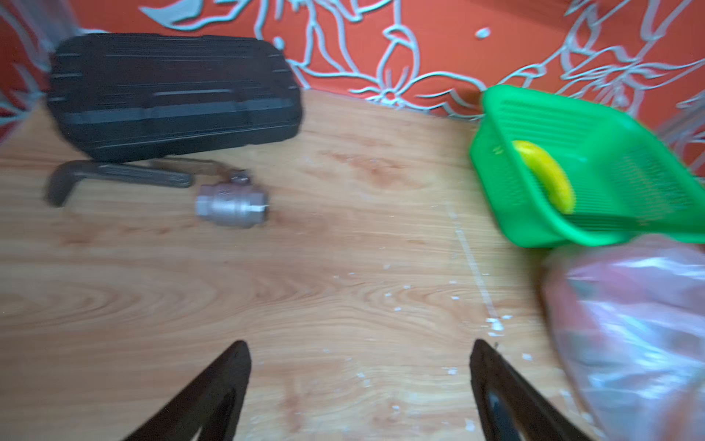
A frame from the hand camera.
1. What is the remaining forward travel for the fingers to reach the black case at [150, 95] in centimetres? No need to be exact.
22 centimeters
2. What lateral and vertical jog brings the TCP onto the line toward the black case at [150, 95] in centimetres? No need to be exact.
left 21 centimeters, up 7 centimeters
